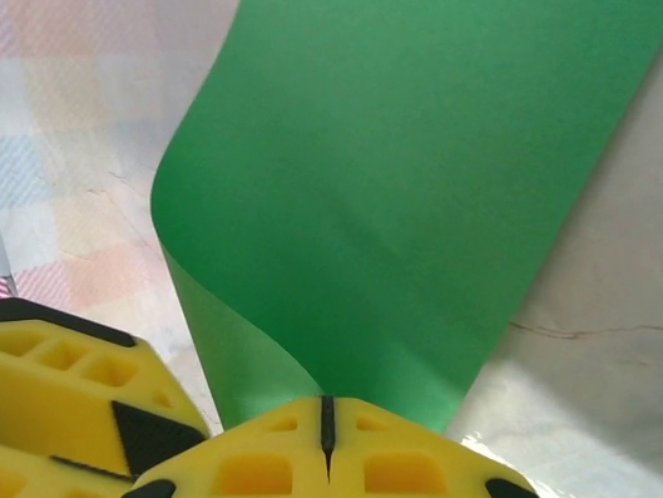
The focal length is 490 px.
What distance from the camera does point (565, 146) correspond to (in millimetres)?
78

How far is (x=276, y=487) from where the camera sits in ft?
0.24

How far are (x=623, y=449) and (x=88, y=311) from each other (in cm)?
34.0

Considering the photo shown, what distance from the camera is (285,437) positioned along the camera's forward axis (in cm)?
7.5

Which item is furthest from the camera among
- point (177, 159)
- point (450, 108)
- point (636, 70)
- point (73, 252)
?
point (73, 252)

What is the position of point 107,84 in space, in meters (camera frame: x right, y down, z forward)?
(-0.095, -0.070, 0.205)

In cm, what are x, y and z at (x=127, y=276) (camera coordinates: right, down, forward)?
(-10.8, 1.4, 25.7)

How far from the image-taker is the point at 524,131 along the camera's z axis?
3.21 inches

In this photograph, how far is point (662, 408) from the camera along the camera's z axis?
0.262ft

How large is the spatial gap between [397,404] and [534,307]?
0.143 feet

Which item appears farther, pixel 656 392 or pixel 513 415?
pixel 513 415

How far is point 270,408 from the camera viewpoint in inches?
4.04

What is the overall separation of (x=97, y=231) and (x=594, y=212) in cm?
26.2

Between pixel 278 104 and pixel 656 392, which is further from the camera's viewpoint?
pixel 278 104

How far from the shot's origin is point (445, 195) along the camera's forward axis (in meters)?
0.10

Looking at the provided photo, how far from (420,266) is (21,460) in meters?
0.08

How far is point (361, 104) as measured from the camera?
0.337 feet
